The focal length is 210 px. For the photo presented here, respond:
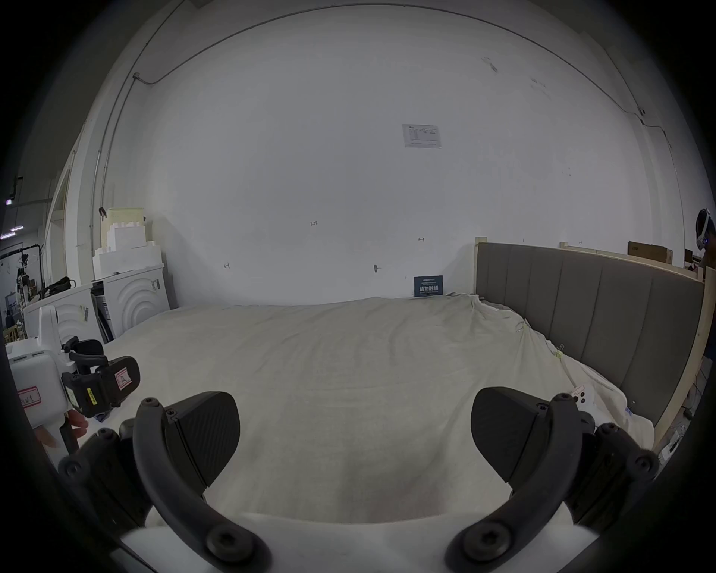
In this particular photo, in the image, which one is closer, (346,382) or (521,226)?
(346,382)

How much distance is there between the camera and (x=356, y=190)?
1113 millimetres

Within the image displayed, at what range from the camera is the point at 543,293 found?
0.527m

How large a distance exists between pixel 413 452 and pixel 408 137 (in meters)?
1.388

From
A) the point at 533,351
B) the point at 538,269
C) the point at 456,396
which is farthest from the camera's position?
the point at 538,269

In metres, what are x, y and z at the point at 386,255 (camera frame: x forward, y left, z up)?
(1.185, -0.162, 0.178)

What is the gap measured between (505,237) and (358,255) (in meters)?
0.947

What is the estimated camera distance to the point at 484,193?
106.6 cm

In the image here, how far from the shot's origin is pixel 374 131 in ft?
3.354

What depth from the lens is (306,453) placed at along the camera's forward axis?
0.291 metres

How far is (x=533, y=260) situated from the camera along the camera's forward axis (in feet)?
1.892

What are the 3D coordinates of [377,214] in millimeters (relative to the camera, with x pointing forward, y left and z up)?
(1138, -108, 407)

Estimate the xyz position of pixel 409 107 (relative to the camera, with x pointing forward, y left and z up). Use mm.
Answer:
(968, -311, 1094)

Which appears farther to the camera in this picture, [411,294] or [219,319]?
[411,294]

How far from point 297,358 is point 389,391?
0.985ft

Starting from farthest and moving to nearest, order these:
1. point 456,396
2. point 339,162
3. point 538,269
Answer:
point 339,162 > point 538,269 > point 456,396

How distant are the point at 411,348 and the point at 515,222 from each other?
1145 millimetres

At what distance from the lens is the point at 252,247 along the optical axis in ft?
3.971

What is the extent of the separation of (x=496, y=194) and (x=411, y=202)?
573 millimetres

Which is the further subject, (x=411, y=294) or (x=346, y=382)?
(x=411, y=294)

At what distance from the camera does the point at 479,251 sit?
1023 millimetres

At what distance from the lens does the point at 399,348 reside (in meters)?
0.627

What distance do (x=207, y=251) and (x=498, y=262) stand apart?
174.8 cm
